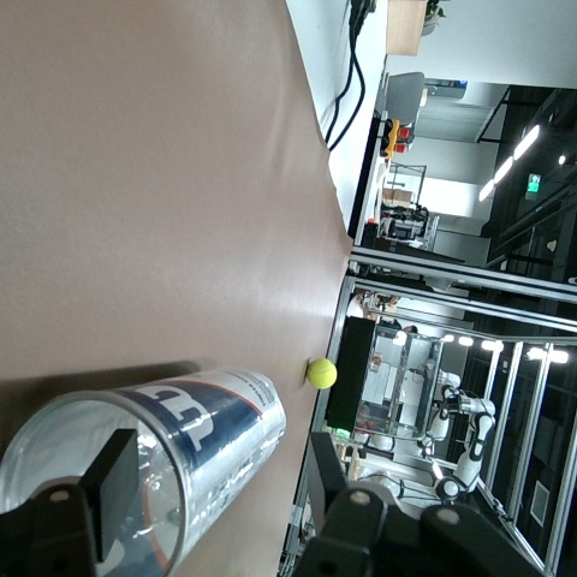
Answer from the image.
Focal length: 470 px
Operator: Would you say the tennis can @ (152, 464) is less than 3 cm from the gripper's fingertips? Answer in JSON.
Robot: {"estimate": false}
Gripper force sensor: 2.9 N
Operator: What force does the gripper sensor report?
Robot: 2.9 N
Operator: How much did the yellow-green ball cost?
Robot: The photo can't tell us what the ball cost.
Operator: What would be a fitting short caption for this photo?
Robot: Robot gripper at work in a lab
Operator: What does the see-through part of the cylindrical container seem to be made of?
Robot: It seems to be made of clear plastic.
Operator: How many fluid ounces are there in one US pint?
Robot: One US pint contains 16 US fluid ounces.
